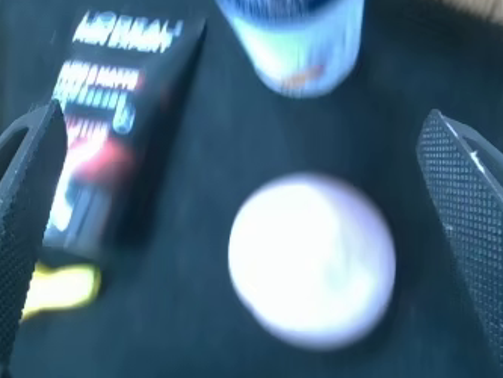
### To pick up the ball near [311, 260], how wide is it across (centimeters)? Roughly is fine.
7

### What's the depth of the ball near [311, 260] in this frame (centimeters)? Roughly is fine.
19

